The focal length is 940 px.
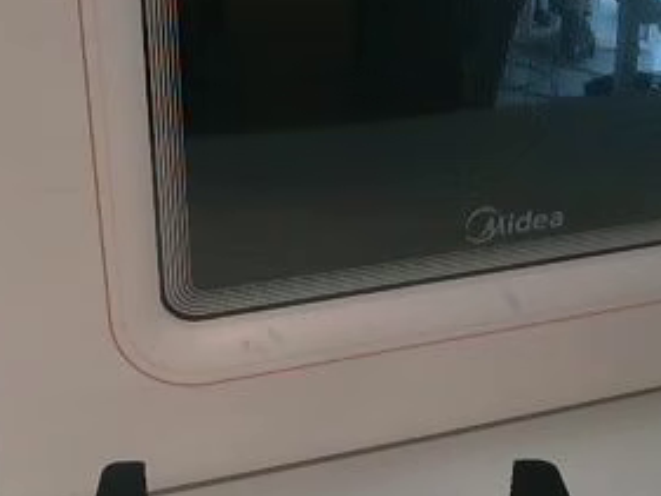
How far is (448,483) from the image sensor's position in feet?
1.022

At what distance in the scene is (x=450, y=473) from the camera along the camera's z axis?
315 mm

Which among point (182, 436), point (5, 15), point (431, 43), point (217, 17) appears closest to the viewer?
point (5, 15)

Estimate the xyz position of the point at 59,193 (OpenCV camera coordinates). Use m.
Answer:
(-0.068, -0.014, 0.233)

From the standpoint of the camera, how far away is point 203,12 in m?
0.227

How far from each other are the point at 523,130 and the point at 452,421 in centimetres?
10.3

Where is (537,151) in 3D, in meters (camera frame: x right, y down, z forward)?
(0.063, -0.030, 0.288)

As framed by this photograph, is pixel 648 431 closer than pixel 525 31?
No

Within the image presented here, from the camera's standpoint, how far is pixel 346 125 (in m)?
0.260

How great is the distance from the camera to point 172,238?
255 millimetres

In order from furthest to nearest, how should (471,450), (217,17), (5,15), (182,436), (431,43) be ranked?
1. (471,450)
2. (182,436)
3. (431,43)
4. (217,17)
5. (5,15)

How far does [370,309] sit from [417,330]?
0.060ft

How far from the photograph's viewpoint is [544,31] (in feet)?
0.876

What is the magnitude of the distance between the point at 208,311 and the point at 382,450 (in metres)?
0.089

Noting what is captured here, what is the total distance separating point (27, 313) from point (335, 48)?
0.356 feet

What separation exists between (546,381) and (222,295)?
0.124 meters

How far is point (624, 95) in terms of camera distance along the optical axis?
0.948 feet

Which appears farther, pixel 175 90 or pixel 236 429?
pixel 236 429

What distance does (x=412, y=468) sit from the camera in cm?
31.6

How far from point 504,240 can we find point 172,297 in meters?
0.107

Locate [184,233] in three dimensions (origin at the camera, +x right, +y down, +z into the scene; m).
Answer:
(-0.040, -0.004, 0.256)

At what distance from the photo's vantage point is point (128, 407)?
0.274 meters

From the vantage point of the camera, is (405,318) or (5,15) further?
(405,318)
